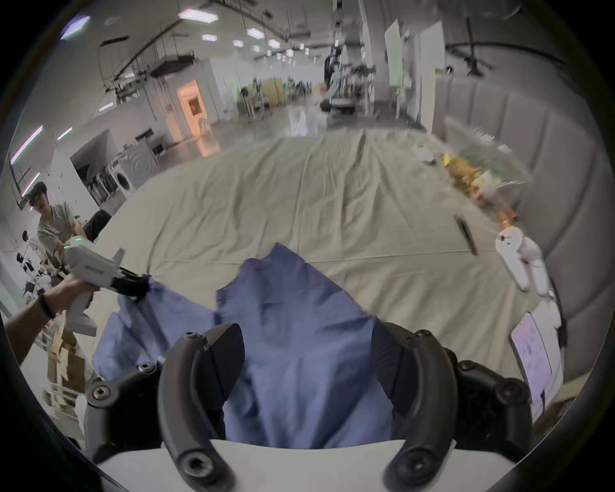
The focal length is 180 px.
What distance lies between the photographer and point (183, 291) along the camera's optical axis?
0.955 ft

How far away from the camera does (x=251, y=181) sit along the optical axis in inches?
20.05

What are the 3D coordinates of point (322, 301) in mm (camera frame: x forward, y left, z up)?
(241, -20, -75)

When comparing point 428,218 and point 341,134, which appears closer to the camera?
point 428,218

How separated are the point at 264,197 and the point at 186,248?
228 mm

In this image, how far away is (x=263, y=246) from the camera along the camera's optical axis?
1.091 ft

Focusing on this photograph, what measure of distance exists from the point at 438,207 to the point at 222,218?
50.5 centimetres

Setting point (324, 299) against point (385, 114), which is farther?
point (385, 114)

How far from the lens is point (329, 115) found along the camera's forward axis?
8.091 feet

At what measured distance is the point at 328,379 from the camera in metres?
0.169

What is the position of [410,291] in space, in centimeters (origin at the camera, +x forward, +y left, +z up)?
(23.1, -14.8, -6.6)

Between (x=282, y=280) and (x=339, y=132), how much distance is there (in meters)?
0.743

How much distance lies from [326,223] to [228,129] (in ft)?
16.854

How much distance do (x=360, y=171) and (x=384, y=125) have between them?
262.5 centimetres

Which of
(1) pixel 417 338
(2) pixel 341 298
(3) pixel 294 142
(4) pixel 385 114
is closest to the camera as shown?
(1) pixel 417 338

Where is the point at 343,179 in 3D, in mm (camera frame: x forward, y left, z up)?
(438, -91, 170)

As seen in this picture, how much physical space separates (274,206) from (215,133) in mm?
5384

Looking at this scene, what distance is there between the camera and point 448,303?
205mm

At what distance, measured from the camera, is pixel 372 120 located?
2468 millimetres

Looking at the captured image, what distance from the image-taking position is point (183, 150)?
3.757 m

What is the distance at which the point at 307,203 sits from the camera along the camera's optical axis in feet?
1.292

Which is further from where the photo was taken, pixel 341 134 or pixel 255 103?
pixel 255 103

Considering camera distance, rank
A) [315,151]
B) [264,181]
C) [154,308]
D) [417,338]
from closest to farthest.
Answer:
[417,338] → [154,308] → [264,181] → [315,151]
